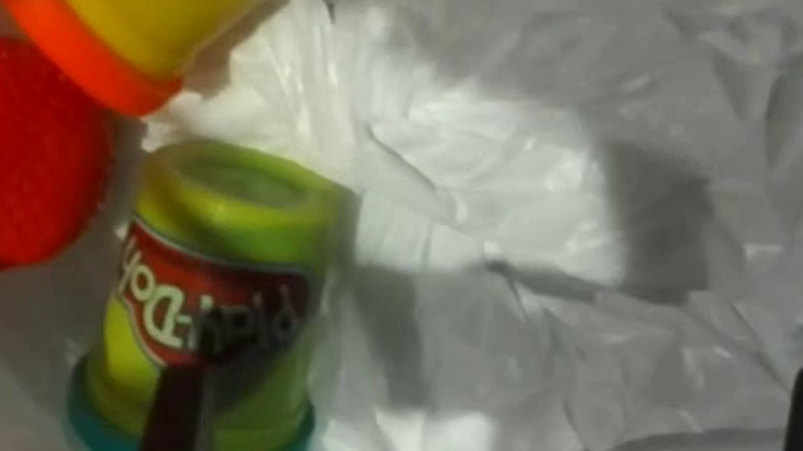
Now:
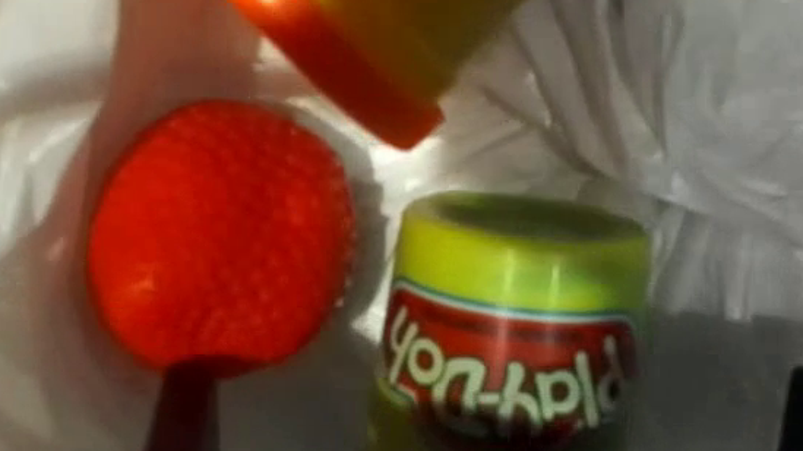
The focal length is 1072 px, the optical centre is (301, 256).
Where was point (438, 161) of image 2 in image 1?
[187, 114]
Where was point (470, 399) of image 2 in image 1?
[170, 318]
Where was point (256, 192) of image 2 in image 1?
[16, 130]
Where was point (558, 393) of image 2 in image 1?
[237, 322]
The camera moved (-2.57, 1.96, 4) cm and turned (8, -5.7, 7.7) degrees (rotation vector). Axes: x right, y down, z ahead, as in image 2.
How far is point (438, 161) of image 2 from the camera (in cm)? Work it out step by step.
In image 1: (187, 114)
Lens distortion: small
Corrected for the turn = (187, 114) rotated by (-8, 5.7, -7.7) degrees = (287, 274)
Parallax in x = 287 − 438 = -151 px
Pixels from centre = 287 − 301 = -14 px
Depth = (focal length × move right − pixels from centre × move ahead) ÷ parallax = (1072 × (-2.57) − (-14) × 4) ÷ (-151) = (-2755.04 − (-56)) ÷ (-151) = -2699.04 ÷ (-151) = 17.9 cm
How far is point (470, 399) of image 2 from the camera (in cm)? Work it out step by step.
In image 1: (170, 318)
Lens distortion: small
Corrected for the turn = (170, 318) rotated by (-8, 5.7, -7.7) degrees = (295, 479)
Parallax in x = 295 − 470 = -175 px
Pixels from centre = 295 − 301 = -6 px
Depth = (focal length × move right − pixels from centre × move ahead) ÷ parallax = (1072 × (-2.57) − (-6) × 4) ÷ (-175) = (-2755.04 − (-24)) ÷ (-175) = -2731.04 ÷ (-175) = 15.6 cm
